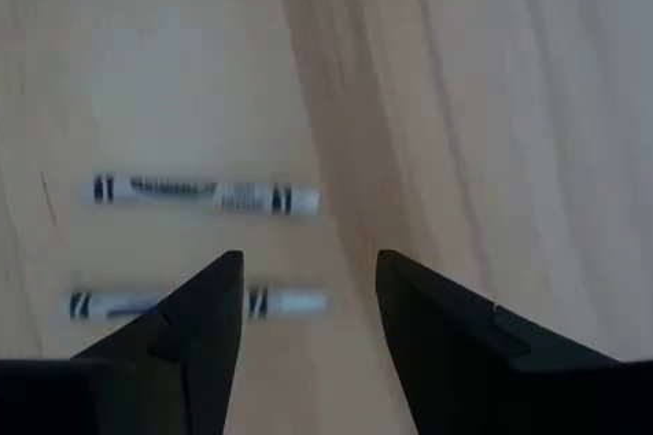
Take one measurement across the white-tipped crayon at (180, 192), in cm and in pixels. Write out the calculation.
Actual span ≈ 8.0 cm
Edge pixels: (90, 187), (318, 201)
Apparent span = √((318 − 90)² + (201 − 187)²) = 228 px
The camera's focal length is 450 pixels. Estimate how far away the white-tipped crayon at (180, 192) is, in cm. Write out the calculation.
Distance = focal length × actual span ÷ apparent span = 450 × 8.0 ÷ 228 = 15.8 cm
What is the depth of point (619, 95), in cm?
16.2
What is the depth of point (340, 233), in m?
0.158
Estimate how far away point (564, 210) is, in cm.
16.1
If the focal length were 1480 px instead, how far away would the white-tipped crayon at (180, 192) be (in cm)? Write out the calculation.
Distance = focal length × actual span ÷ apparent span = 1480 × 8.0 ÷ 228 = 51.9 cm
